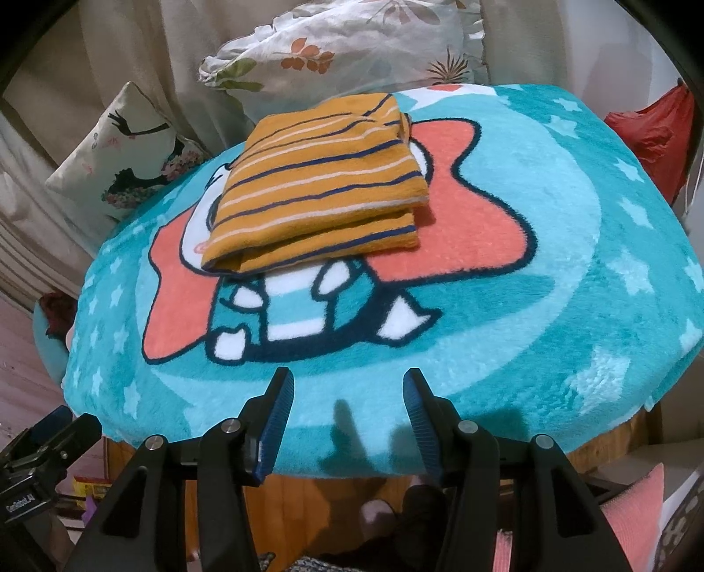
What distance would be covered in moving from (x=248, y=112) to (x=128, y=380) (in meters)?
0.482

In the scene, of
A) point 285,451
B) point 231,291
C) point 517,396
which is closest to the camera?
point 517,396

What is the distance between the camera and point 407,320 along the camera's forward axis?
0.190m

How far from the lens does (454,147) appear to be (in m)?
0.251

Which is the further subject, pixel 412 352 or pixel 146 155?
pixel 146 155

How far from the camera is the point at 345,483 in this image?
0.782 metres

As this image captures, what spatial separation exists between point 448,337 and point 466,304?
2.8 cm

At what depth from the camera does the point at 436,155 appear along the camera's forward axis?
0.254 metres

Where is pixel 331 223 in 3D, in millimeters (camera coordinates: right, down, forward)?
(-13, -64, 212)

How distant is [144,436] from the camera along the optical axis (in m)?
0.216

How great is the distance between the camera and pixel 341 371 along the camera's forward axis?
7.41 inches

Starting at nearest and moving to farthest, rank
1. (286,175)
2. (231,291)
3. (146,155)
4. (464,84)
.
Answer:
(286,175), (231,291), (464,84), (146,155)

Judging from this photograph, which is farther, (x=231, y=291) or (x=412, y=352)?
(x=231, y=291)

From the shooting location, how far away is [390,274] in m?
0.210

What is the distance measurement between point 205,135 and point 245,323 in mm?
487

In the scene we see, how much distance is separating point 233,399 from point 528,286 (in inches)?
9.85

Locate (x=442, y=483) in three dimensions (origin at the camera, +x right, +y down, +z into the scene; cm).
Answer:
(2.7, 5.2, 6.2)

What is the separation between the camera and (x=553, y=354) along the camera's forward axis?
0.470 ft

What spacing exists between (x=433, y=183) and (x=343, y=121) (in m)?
0.111

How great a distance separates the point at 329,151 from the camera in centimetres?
22.3

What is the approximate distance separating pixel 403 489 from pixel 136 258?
959 millimetres

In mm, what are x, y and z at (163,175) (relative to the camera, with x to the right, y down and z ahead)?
(-391, -271, 429)

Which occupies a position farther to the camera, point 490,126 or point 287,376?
point 490,126
